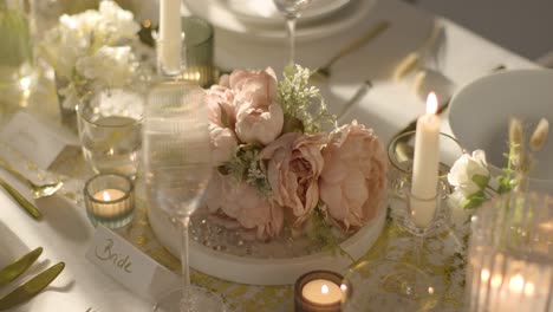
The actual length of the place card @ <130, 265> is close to 0.1 meters.
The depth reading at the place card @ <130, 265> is 1.5 meters.
